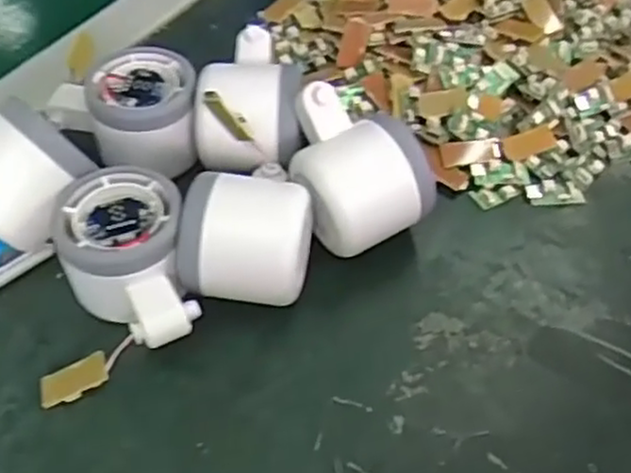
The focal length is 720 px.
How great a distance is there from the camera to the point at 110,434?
310 millimetres

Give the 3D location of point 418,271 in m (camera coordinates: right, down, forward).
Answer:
(0.053, 0.018, 0.371)

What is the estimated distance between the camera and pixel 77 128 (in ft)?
1.298

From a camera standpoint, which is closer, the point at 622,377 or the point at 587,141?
the point at 622,377

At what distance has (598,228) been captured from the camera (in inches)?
15.27

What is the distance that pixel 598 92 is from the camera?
1.426ft

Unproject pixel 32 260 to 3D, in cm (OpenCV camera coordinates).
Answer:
(-14.0, 1.2, 35.7)

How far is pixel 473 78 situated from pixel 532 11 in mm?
75

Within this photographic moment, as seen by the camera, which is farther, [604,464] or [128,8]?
[128,8]

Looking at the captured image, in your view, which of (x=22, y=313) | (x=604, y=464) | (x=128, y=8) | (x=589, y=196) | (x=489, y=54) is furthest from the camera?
(x=128, y=8)

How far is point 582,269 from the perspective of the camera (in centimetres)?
37.0

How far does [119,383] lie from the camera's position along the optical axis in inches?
12.74

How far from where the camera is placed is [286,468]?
0.305 m

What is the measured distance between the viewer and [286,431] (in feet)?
1.037

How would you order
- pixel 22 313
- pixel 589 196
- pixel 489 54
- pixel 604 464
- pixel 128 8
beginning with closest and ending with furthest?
pixel 604 464
pixel 22 313
pixel 589 196
pixel 489 54
pixel 128 8

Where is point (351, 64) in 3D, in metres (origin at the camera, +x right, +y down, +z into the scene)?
(0.023, -0.109, 0.457)

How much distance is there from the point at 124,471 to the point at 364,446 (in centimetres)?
10.2

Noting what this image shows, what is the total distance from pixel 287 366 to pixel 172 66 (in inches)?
6.98

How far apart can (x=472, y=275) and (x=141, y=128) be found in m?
0.188

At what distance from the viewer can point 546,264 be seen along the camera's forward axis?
0.373m

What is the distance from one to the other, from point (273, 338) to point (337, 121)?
4.38 inches

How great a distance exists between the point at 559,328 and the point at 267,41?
0.219m

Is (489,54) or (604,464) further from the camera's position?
(489,54)
